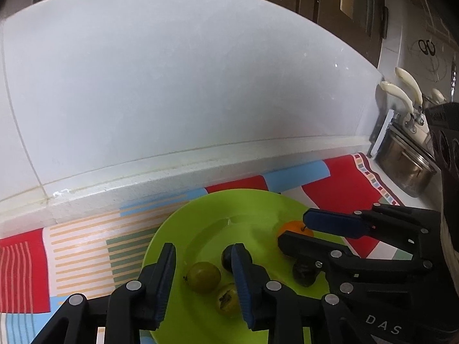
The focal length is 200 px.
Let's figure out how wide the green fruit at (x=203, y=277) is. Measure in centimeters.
2.7 centimeters
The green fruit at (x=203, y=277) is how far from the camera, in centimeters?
15.1 centimeters
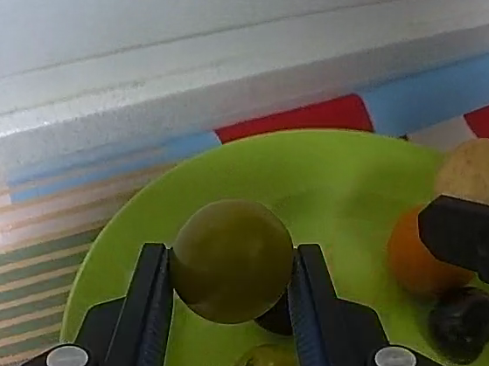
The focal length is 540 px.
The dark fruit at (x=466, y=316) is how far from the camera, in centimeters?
17.9 centimeters
